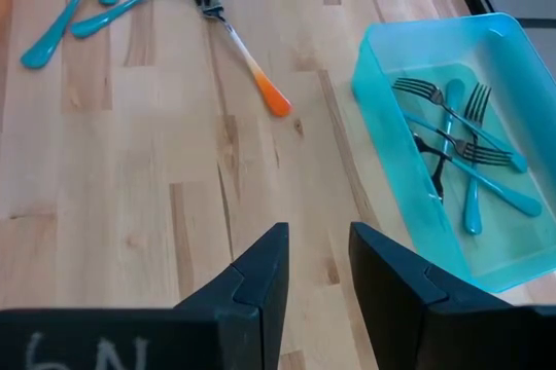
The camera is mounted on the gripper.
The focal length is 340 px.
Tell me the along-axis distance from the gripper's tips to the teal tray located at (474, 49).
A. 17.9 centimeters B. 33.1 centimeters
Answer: B. 33.1 centimeters
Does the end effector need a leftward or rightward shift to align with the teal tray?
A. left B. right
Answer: B. right
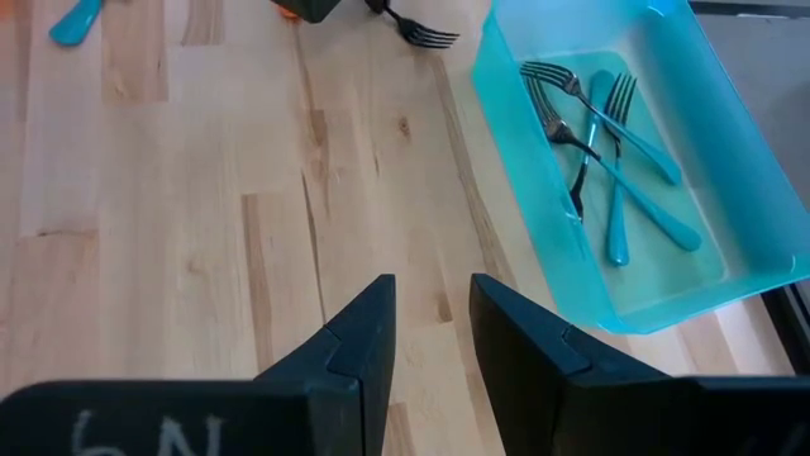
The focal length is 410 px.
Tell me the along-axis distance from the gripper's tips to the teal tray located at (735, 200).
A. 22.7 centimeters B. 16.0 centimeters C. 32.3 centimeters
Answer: A. 22.7 centimeters
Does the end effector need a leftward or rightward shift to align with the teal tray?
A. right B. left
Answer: A. right
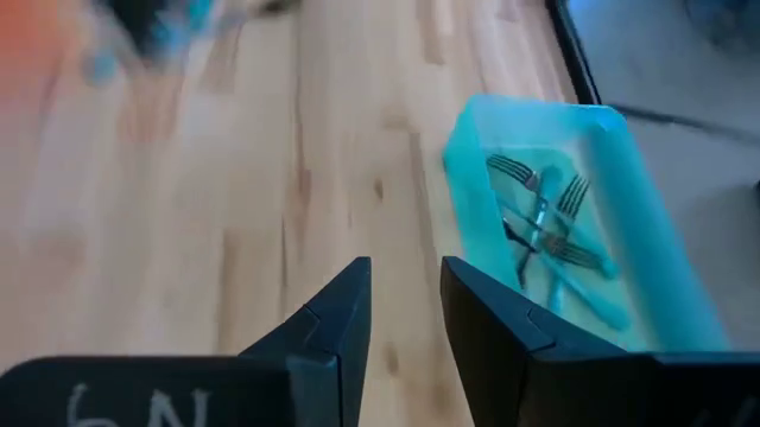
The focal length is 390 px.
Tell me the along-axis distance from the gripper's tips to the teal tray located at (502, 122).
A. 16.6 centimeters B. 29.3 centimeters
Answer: B. 29.3 centimeters
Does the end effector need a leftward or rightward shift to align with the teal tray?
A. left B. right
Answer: B. right
